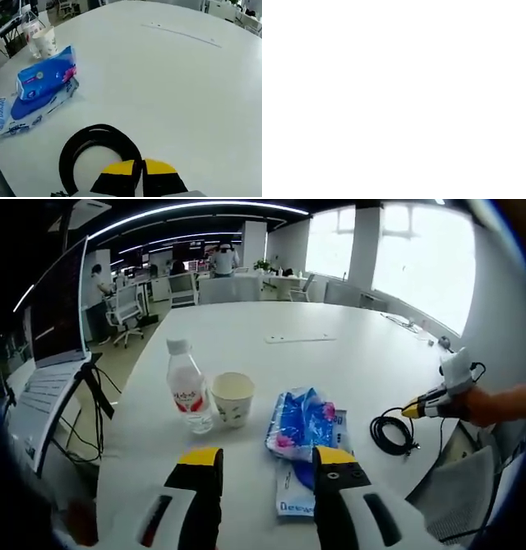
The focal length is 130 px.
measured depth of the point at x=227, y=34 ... 430 mm
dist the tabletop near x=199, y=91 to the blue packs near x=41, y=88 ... 290 mm
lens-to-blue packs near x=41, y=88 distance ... 210 mm
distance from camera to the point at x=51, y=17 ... 3314 mm
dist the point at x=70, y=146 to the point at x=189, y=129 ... 162 mm
